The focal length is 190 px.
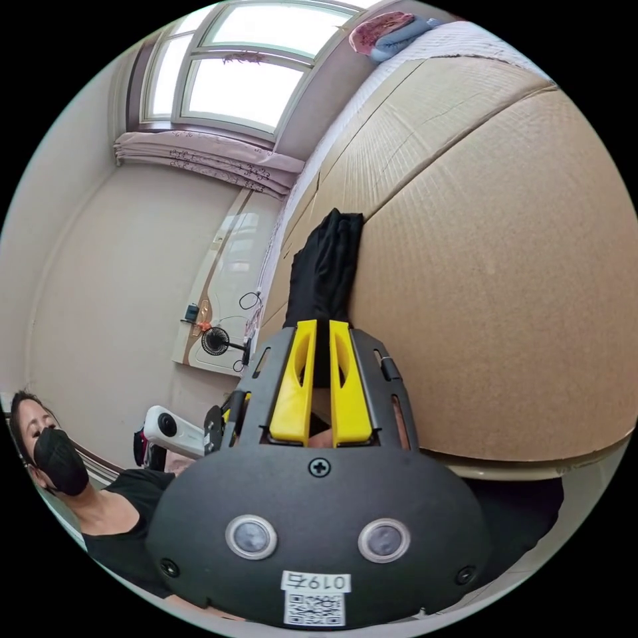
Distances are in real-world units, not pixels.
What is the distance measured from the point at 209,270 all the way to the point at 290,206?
0.993 metres

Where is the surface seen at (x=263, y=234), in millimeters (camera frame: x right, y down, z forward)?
(-632, -1027, 1912)

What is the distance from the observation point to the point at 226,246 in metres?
1.722

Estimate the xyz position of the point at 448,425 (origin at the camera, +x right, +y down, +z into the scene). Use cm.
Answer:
(9.5, 7.3, 10.4)

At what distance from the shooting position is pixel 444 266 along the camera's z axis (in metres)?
0.136

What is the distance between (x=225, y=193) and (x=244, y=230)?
2.470 ft

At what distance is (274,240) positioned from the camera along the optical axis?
5.500ft

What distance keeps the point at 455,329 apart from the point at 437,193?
14.8 centimetres

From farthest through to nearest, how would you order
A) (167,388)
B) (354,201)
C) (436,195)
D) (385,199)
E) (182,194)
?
1. (182,194)
2. (167,388)
3. (354,201)
4. (385,199)
5. (436,195)

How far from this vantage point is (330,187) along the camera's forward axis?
52.4cm

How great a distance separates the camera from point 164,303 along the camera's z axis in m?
1.424

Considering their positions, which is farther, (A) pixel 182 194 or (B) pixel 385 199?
(A) pixel 182 194

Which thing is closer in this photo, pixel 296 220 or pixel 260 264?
pixel 296 220

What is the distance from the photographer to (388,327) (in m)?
0.187

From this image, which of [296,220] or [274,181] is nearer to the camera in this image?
[296,220]

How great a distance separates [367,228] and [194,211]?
244.5 centimetres

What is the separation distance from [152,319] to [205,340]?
808 mm

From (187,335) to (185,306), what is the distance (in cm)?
30.0

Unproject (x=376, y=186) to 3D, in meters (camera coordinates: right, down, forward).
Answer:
(0.100, -0.242, 0.264)

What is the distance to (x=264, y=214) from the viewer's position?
1.970 metres

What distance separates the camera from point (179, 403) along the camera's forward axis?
1.329 meters

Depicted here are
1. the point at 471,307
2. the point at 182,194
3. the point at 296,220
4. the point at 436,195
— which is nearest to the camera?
the point at 471,307

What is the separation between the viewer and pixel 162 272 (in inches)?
57.22
